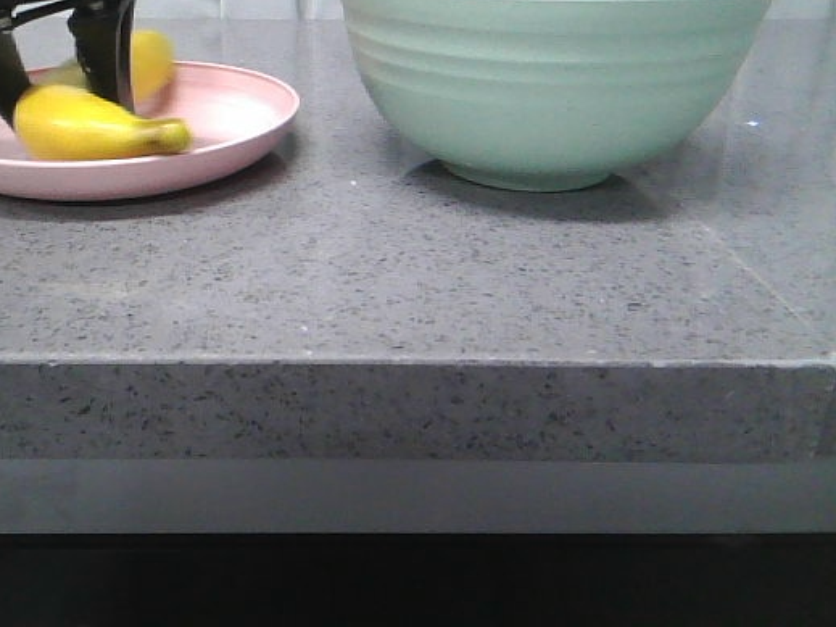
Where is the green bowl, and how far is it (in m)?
(508, 70), 0.307 m
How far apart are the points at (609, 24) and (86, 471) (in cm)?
25.4
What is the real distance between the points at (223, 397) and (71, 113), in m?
0.159
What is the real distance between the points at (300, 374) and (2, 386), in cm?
9.6
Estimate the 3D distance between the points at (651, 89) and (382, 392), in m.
0.164
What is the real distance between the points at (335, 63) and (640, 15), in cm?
57.6
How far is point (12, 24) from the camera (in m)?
0.349
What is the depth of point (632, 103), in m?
0.314
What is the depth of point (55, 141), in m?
0.344
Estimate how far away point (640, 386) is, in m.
0.252
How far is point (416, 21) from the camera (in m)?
0.318
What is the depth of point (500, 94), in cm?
31.4
